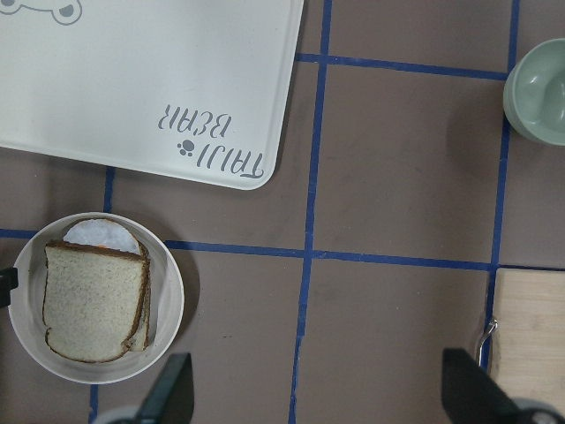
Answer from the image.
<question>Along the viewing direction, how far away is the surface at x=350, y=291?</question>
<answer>50.7 cm</answer>
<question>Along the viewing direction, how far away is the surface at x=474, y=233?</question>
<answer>51.2 cm</answer>
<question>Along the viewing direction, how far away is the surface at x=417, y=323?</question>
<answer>51.2 cm</answer>
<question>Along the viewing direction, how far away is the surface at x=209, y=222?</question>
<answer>49.7 cm</answer>
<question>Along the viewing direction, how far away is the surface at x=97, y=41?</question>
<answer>48.2 cm</answer>
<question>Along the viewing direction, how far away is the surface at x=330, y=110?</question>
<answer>49.8 cm</answer>
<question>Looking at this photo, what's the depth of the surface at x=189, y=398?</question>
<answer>14.1 cm</answer>
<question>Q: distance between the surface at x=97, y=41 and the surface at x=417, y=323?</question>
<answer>51.5 cm</answer>
